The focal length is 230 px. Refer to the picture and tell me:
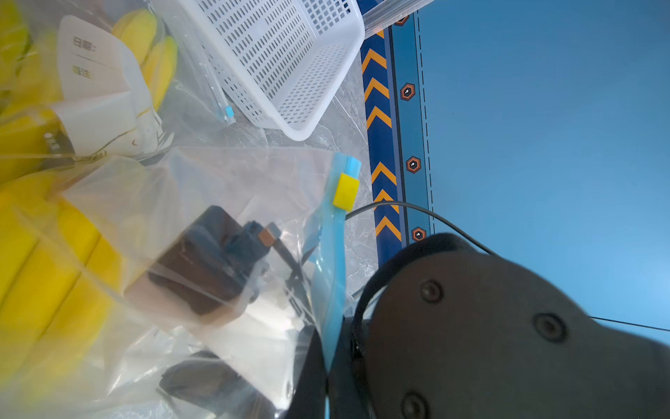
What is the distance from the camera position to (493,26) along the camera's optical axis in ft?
1.786

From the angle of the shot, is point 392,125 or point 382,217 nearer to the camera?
point 392,125

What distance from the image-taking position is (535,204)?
1.752 feet

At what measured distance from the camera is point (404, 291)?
0.074 m

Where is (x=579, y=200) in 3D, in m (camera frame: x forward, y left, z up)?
(0.490, -0.527, 0.008)

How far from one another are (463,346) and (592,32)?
70.4 cm

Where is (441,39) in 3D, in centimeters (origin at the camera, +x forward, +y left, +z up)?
(61.5, -29.8, 40.8)

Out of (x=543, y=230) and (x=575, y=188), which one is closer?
(x=575, y=188)

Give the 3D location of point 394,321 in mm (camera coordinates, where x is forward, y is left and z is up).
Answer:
(70, -20, -33)

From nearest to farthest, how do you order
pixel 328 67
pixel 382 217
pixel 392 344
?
pixel 392 344
pixel 328 67
pixel 382 217

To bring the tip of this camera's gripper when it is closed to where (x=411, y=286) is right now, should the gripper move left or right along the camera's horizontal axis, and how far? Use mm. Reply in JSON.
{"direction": "right", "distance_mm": 27}

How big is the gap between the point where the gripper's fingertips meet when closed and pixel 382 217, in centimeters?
70.3

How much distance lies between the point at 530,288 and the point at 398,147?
0.695 metres

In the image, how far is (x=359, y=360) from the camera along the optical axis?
0.243 feet

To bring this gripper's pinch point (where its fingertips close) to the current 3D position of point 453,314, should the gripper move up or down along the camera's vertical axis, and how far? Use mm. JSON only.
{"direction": "up", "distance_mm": 21}

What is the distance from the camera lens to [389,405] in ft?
0.198

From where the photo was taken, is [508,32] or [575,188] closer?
[575,188]

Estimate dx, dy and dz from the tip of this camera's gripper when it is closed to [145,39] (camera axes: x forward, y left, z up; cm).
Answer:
(15.9, 19.8, 21.8)

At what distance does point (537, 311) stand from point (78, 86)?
26.5cm

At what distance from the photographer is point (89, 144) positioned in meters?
0.170

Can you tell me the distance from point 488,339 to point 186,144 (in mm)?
369

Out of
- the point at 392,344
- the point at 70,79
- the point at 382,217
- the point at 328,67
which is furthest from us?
the point at 382,217

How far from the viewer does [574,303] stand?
0.063m

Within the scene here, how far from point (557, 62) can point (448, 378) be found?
0.693m

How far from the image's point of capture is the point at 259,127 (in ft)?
1.355

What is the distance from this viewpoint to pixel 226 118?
0.366 m

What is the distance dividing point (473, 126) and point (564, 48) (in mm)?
198
